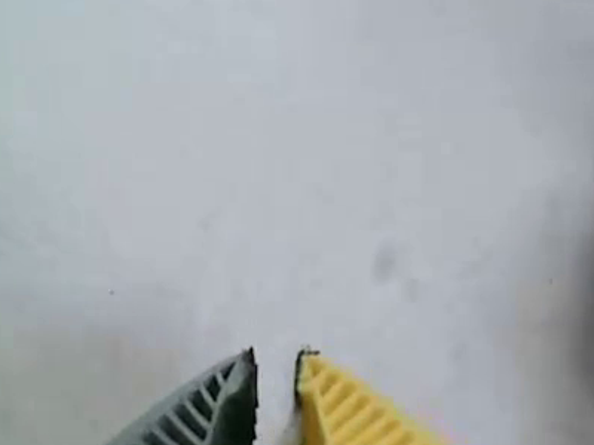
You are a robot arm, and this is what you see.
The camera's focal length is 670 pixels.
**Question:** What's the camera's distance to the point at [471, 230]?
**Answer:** 23.3 cm

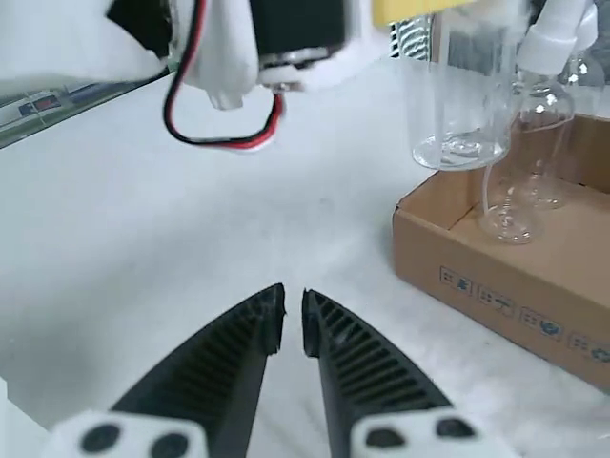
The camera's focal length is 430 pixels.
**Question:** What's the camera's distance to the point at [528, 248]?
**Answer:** 27.6 cm

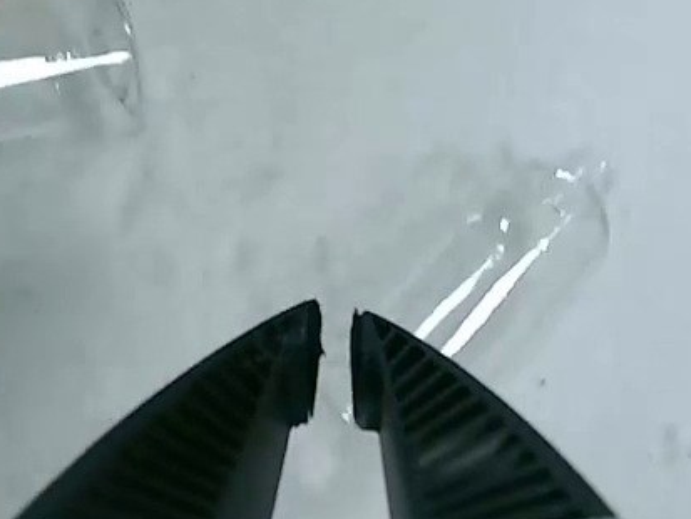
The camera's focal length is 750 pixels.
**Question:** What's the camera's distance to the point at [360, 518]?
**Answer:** 21.4 cm

